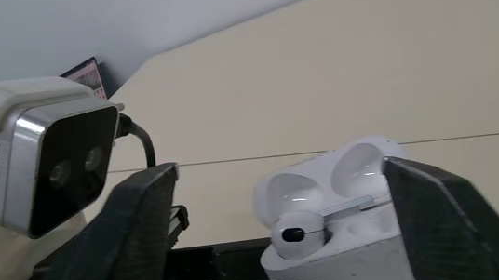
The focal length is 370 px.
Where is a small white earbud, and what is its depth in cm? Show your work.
Position in the image: (300, 234)
Edges: (272, 241), (324, 226)
Span in pixels = sqrt((324 - 272)^2 + (241 - 226)^2) = 54 px
True span ≈ 1.7 cm
Depth = focal length * true span / span in pixels = 370 * 1.7 / 54 = 11.6 cm
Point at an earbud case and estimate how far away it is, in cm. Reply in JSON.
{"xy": [362, 267], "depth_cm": 9.9}
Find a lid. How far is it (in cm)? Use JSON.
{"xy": [343, 180], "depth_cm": 12.3}
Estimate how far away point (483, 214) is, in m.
0.067
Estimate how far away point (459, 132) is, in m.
0.245
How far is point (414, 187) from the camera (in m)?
0.084
